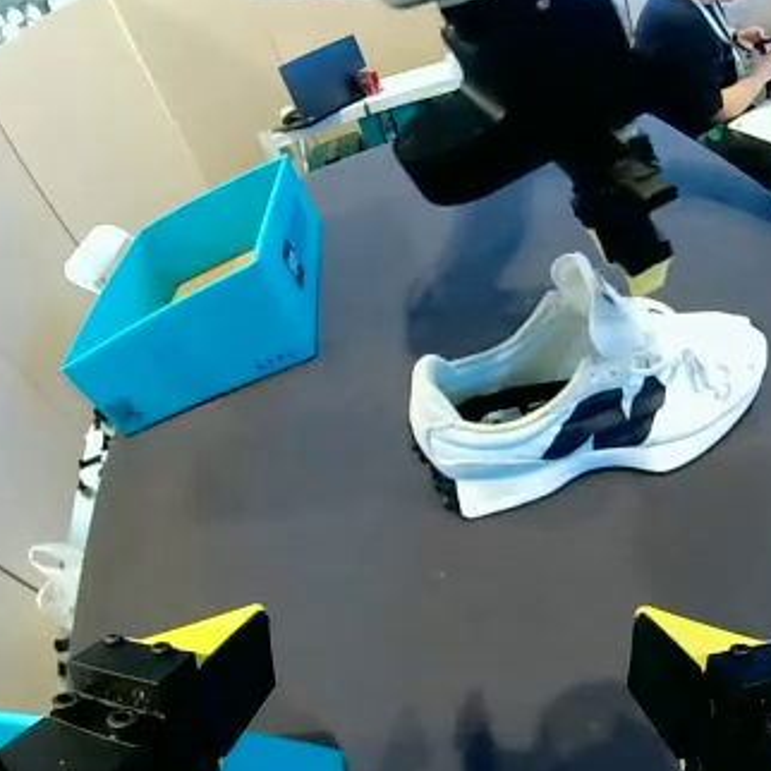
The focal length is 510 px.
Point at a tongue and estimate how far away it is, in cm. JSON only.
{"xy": [585, 290], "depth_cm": 31.2}
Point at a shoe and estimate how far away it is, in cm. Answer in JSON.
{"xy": [606, 381], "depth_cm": 31.8}
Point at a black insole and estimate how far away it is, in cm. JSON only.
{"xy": [504, 405], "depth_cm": 38.6}
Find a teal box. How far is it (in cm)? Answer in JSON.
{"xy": [149, 357], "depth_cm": 49.9}
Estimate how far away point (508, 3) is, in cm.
13.8
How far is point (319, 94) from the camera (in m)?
1.472
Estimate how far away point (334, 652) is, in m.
0.343
